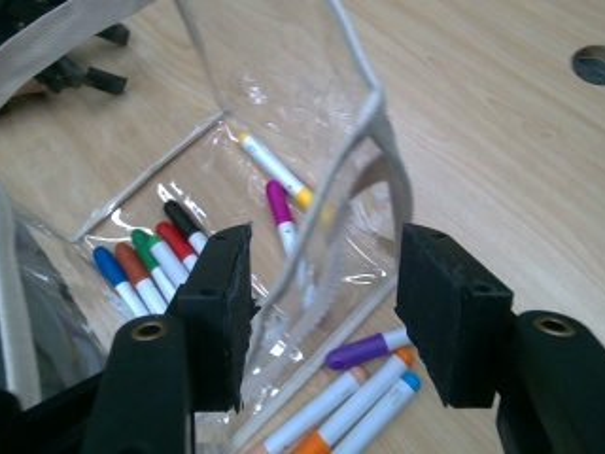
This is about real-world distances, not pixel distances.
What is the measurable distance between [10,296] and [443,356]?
15.0cm

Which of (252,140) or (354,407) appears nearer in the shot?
(354,407)

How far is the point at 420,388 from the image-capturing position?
0.31m

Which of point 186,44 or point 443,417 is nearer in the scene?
point 443,417

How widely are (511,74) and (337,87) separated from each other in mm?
169

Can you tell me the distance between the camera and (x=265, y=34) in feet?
1.49

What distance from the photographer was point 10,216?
0.16 meters

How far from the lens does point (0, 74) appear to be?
25.6 centimetres

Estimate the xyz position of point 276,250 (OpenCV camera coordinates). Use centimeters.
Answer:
(-2.2, 2.1, 35.8)

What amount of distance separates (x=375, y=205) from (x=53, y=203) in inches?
12.31

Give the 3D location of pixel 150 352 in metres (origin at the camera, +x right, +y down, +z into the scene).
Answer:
(-0.023, 0.019, 0.062)

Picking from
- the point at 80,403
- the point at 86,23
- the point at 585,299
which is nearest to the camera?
the point at 80,403

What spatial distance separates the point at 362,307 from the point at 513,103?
0.24 meters

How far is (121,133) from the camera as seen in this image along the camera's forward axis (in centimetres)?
42.3

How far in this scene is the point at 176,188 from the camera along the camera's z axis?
391 mm

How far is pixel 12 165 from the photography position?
1.378 feet

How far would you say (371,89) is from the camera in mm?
152
